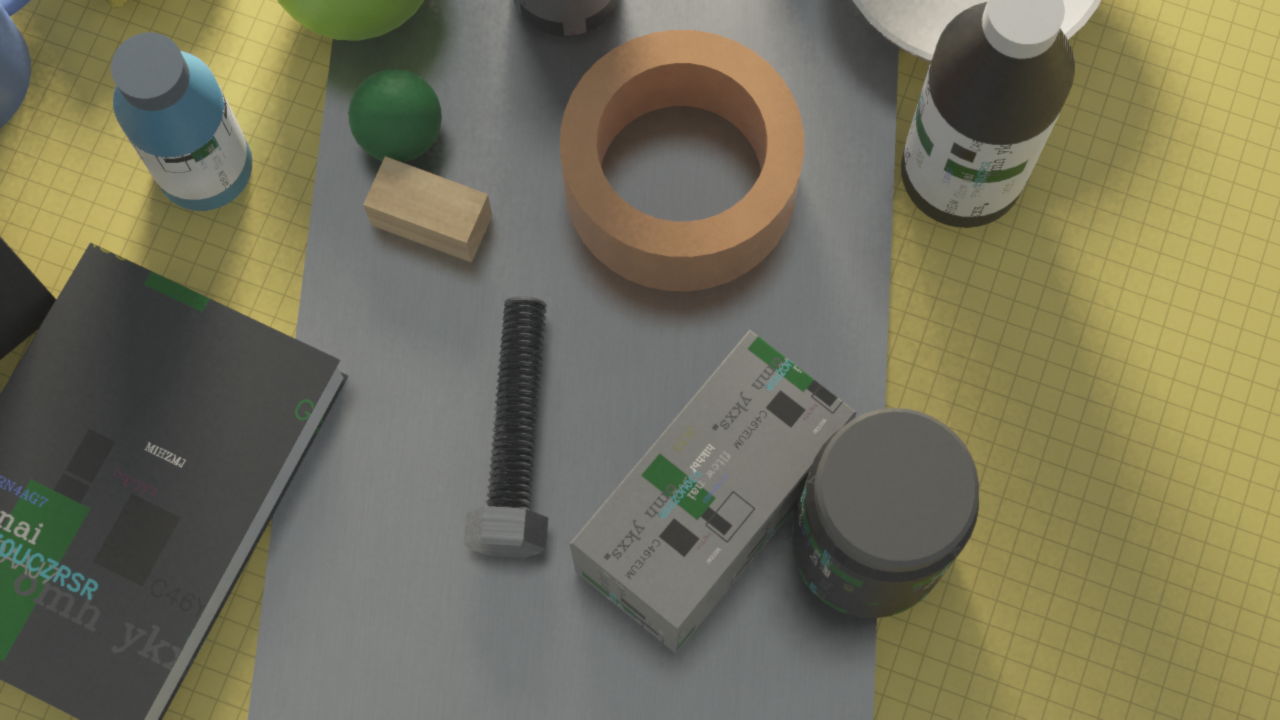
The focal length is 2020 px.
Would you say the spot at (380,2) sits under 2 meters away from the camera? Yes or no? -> yes
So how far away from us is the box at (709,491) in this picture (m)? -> 0.835
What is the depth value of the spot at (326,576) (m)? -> 0.892
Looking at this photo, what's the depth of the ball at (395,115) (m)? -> 0.909
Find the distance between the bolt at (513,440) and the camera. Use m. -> 0.885
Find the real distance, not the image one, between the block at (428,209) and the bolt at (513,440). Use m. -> 0.114
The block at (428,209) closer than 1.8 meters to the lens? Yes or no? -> yes
